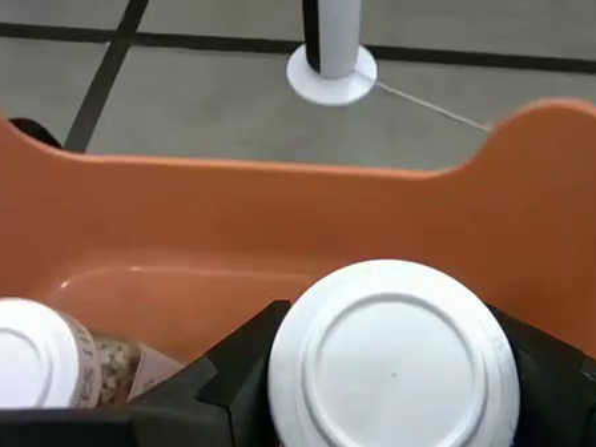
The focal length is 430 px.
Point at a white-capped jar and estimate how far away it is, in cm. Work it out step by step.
Location: (393, 370)
Opposite edges: (269, 369), (516, 369)
Size in pixels = 516 - 269 = 247 px
Real size ≈ 4.6 cm
Distance from the camera = focal length · real size / size in pixels = 430 · 4.6 / 247 = 8.0 cm
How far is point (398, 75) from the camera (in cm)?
142.8
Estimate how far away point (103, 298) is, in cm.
22.1
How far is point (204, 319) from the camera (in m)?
0.22
